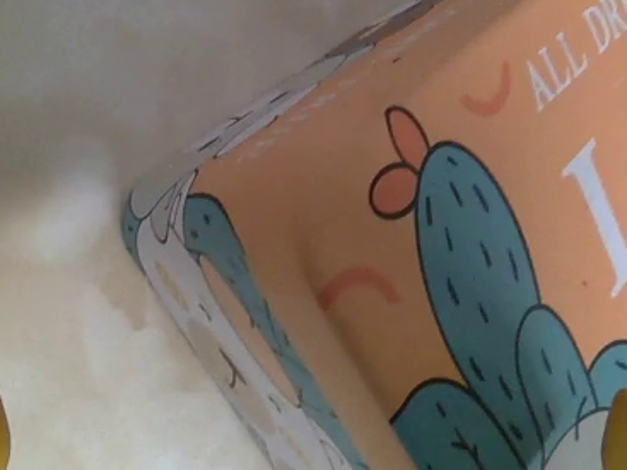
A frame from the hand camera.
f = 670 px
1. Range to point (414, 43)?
10.1 centimetres
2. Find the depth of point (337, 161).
8.2 centimetres
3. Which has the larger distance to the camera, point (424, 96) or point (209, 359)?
point (209, 359)
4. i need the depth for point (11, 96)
12.6 centimetres
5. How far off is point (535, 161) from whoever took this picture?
9.9 centimetres
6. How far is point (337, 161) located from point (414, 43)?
3.1 centimetres
